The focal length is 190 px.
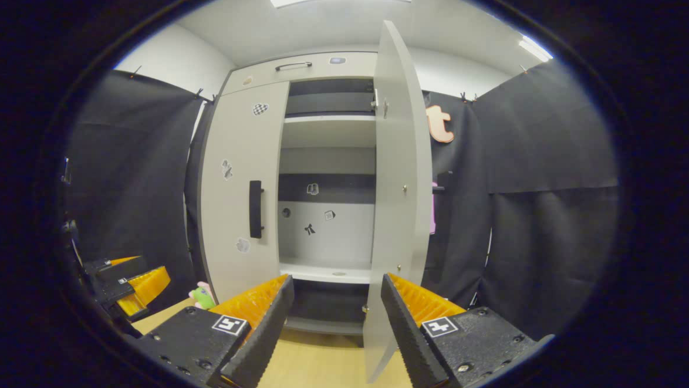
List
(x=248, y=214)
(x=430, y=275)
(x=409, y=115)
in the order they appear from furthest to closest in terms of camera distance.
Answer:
(x=430, y=275) → (x=248, y=214) → (x=409, y=115)

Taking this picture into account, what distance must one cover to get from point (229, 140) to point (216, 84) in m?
1.18

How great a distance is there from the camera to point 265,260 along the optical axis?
41.7 cm

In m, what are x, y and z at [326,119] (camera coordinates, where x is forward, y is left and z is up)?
(0.438, 0.044, 0.213)

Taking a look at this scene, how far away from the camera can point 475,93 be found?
3.067ft

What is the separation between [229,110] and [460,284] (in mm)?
1462

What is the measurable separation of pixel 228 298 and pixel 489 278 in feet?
4.33

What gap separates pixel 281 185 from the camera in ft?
2.43

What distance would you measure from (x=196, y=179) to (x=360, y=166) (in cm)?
97.6

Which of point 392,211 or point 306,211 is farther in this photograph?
point 306,211

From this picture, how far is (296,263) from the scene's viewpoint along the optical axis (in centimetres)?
57.9

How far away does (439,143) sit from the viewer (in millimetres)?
933

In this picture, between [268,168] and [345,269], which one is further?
[345,269]

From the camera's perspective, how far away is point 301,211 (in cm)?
73.3

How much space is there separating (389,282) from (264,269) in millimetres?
401

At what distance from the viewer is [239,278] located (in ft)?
1.38

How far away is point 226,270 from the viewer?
1.387ft

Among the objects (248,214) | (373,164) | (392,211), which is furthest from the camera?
(373,164)

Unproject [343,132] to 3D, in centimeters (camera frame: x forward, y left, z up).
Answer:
(52.9, 0.3, 20.7)

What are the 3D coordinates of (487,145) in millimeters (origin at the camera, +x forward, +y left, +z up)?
(863, -868, 350)

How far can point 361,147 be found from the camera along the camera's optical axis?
2.264ft

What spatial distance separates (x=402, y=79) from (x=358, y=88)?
0.38m
